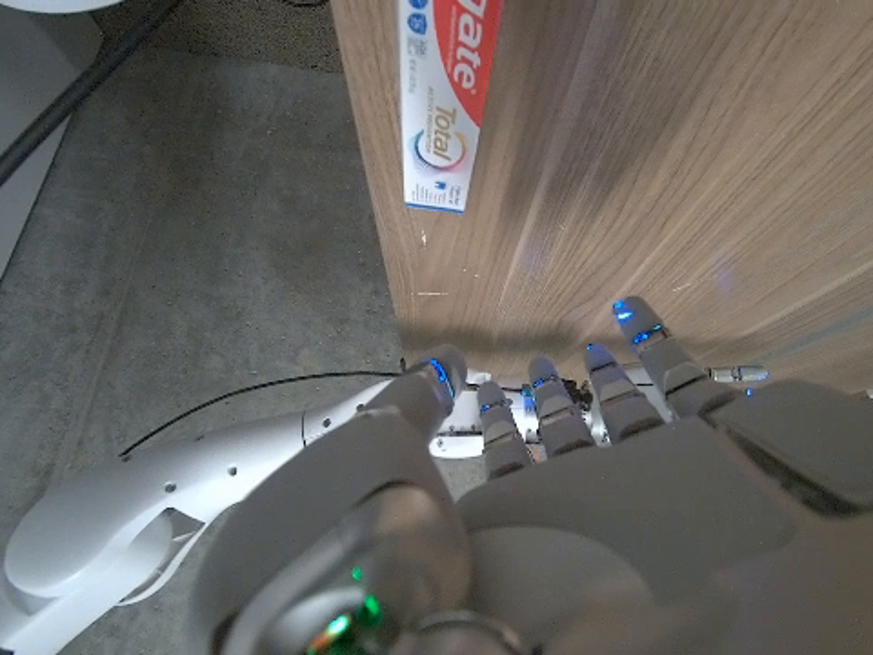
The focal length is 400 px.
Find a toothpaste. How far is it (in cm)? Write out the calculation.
Location: (444, 102)
Edge pixels: (401, 107), (482, 107)
Span in the image = 482 − 401 = 81 px
Physical span ≈ 3.5 cm
Distance from the camera = focal length × physical span ÷ span in the image = 400 × 3.5 ÷ 81 = 17.3 cm
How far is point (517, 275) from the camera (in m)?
0.350
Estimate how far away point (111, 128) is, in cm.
95.6
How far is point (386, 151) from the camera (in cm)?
23.0
